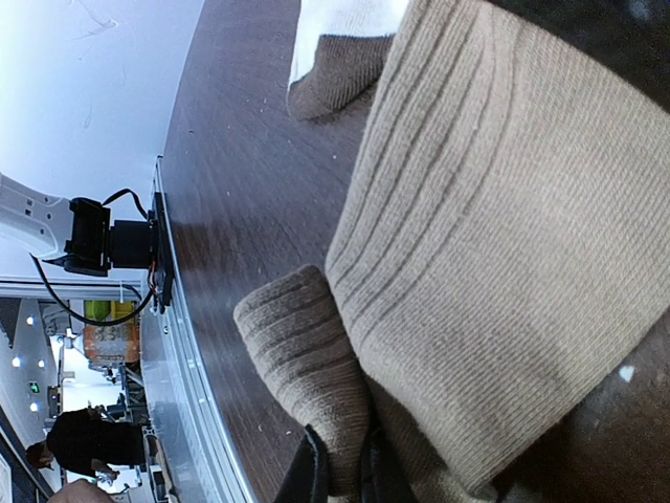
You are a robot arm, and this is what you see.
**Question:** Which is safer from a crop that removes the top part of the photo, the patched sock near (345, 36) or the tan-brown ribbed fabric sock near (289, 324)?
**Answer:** the tan-brown ribbed fabric sock

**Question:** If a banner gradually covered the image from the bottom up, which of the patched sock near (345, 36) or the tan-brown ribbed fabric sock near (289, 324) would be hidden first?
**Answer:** the tan-brown ribbed fabric sock

